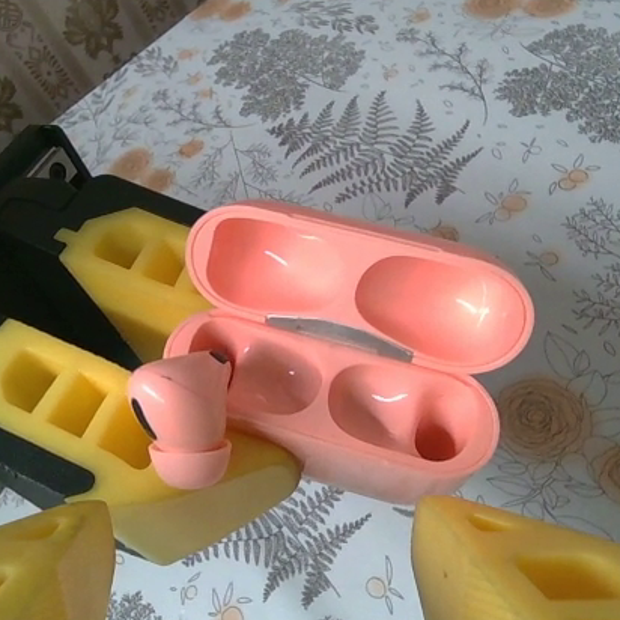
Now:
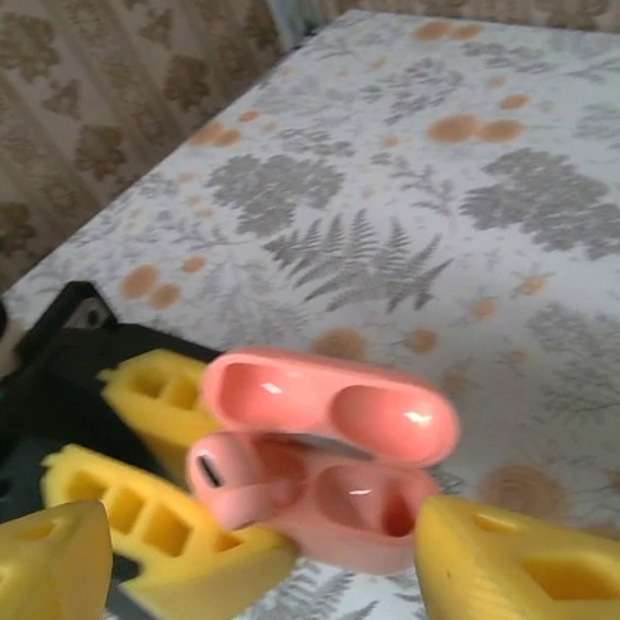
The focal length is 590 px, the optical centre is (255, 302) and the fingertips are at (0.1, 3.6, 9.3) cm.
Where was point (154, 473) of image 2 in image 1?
[118, 362]
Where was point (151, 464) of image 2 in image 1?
[118, 351]
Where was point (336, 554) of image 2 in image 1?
[351, 476]
